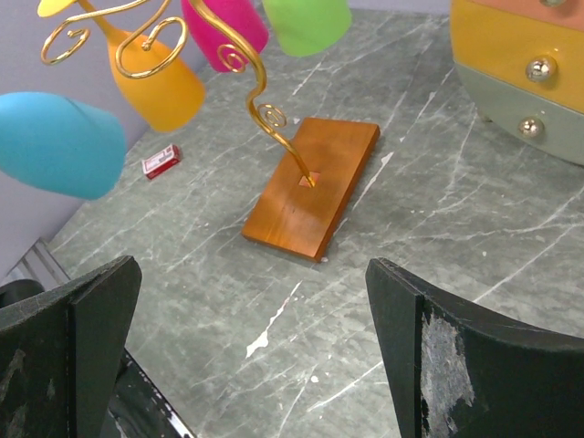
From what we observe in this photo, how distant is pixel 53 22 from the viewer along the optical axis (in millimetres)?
628

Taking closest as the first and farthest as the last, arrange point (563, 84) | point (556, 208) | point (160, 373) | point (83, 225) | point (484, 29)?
point (563, 84)
point (484, 29)
point (556, 208)
point (160, 373)
point (83, 225)

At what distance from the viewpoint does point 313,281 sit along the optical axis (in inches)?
19.26

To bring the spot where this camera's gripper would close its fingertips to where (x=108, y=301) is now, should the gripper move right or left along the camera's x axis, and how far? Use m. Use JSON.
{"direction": "left", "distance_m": 0.041}

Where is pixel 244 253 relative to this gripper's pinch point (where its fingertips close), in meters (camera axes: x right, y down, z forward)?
(-0.052, 0.030, 0.401)

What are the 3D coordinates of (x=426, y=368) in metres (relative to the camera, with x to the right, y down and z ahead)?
(0.032, 0.036, 0.097)

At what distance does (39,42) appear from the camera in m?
0.62

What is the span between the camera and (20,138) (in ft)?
0.88

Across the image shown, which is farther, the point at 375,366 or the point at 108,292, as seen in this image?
the point at 375,366

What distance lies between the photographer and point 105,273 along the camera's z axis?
119 millimetres

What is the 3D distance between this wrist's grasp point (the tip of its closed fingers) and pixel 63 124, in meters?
0.23

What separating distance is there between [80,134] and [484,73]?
1.317ft

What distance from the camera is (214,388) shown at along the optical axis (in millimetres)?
465

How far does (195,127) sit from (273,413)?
525 mm

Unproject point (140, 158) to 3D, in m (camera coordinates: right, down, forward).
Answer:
(-0.300, -0.120, 0.761)

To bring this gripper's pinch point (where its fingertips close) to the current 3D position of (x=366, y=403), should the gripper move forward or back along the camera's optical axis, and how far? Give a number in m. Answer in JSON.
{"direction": "forward", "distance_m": 0.251}

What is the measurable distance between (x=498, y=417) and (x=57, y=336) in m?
0.09

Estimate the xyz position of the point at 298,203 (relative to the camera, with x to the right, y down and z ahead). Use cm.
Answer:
(0.8, -2.1, 53.3)

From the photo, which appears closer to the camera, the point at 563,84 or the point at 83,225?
the point at 563,84

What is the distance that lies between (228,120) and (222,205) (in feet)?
0.62

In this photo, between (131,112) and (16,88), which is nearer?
(16,88)

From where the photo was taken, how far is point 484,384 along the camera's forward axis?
0.236ft

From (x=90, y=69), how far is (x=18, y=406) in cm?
76.5

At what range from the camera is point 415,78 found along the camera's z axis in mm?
597

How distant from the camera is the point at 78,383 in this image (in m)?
0.10

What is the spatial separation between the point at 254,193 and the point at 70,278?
361 mm

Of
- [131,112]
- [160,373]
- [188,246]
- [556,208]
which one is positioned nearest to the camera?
[556,208]
